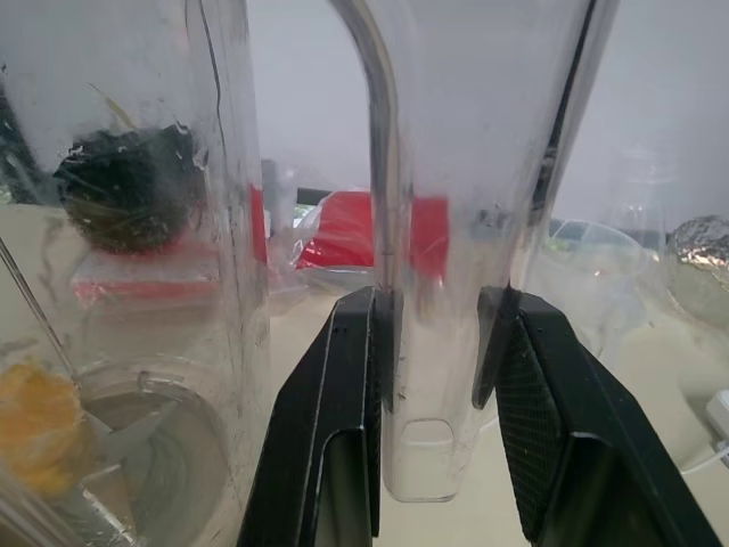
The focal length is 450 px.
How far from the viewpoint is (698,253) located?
448mm

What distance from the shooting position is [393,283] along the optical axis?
0.073 m

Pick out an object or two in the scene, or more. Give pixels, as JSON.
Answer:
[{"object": "handle", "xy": [437, 227]}]

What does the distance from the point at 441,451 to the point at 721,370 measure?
1.286 ft

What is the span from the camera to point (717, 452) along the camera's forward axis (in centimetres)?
30.1

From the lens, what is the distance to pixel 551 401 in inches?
2.40

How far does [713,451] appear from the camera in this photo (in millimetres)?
302

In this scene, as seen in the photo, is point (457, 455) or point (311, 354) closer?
point (311, 354)

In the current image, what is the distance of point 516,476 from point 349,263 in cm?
35.3

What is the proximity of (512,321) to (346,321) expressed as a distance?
2.8 cm

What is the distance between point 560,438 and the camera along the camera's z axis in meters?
0.058

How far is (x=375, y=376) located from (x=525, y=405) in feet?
0.077

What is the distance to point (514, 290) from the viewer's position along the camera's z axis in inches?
2.76

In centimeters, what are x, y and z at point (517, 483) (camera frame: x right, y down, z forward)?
(2.6, 3.4, 7.3)

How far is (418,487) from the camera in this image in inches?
3.86

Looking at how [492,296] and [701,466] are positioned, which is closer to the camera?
[492,296]

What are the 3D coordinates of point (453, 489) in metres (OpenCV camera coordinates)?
(0.022, 0.050, 0.103)

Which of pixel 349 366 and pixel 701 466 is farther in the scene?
pixel 701 466
